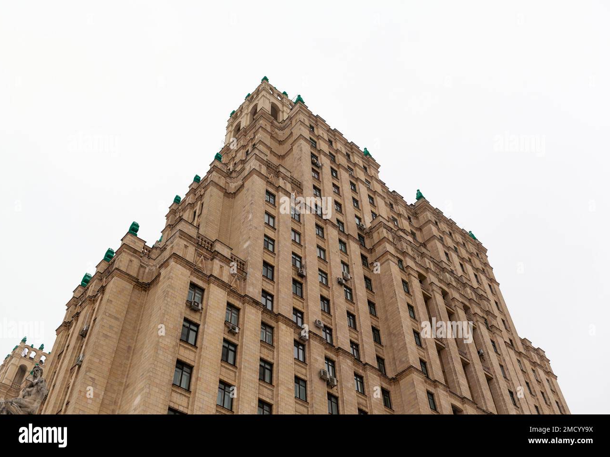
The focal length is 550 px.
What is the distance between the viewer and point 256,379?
30.8 meters

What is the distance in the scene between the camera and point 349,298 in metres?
44.9

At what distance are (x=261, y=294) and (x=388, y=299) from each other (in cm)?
1448

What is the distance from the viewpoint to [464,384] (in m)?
44.5

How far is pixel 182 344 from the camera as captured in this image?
2963 centimetres

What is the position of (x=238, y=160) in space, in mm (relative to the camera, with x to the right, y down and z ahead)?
(-7036, -7165, 57321)

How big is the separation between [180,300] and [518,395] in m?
35.3

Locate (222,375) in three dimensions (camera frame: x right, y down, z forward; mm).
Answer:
(-4515, 8097, 29944)

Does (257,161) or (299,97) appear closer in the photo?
(257,161)

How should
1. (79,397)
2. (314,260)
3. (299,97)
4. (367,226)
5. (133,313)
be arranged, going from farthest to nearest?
1. (299,97)
2. (367,226)
3. (314,260)
4. (133,313)
5. (79,397)

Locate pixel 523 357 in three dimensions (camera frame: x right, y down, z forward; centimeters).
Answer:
(2420, 1435, 6050)

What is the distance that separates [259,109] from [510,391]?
4142cm

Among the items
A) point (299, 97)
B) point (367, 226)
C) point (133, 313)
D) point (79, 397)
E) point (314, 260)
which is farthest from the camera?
point (299, 97)

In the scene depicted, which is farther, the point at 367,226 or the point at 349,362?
the point at 367,226

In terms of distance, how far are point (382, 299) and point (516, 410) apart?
1536 cm

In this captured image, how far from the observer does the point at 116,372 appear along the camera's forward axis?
29.3m

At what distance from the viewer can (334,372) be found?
3684 cm

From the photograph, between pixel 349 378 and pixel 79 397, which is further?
pixel 349 378

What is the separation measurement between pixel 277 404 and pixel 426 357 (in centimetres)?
1703

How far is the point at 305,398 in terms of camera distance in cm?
3347

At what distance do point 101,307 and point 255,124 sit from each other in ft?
112

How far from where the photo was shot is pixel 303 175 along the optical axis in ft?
173

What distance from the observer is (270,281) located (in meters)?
38.7
